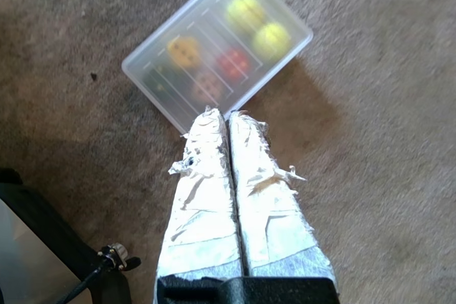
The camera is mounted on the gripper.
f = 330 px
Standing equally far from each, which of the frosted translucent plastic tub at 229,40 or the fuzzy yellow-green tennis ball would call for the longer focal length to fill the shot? the fuzzy yellow-green tennis ball
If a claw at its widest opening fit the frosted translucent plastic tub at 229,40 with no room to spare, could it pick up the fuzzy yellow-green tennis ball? yes
